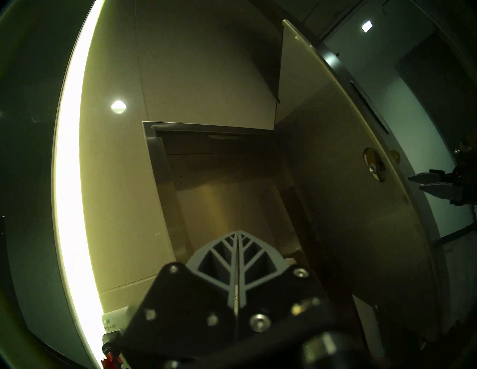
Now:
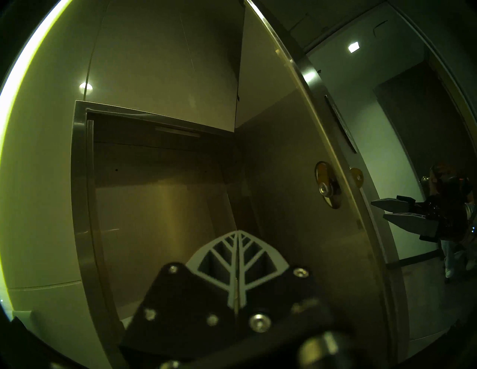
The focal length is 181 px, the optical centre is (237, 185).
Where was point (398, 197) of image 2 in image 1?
[430, 171]
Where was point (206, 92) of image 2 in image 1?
[242, 97]
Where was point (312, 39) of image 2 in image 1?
[327, 26]
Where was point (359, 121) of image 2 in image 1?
[386, 99]
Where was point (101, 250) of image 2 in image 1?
[190, 241]
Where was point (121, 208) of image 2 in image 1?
[191, 207]
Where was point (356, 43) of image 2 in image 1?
[369, 22]
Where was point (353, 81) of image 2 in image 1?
[373, 59]
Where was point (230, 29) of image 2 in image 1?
[248, 31]
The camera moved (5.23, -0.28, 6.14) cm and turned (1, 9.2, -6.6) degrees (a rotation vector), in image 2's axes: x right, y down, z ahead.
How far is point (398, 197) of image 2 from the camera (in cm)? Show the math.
Match in image 1: (430, 171)
Lens distortion: too large to triangulate
Estimated depth ≈ 32.1 cm
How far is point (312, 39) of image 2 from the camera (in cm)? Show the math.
Match in image 1: (327, 26)
Lens distortion: too large to triangulate
Estimated depth ≈ 125.6 cm
